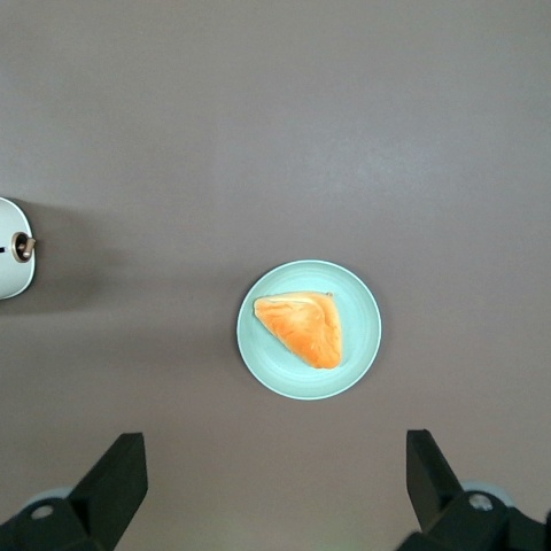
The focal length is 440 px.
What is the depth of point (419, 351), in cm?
64.4
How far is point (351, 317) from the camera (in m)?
0.622
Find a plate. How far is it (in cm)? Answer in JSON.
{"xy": [271, 362], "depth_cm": 62.4}
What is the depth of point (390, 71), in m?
0.588
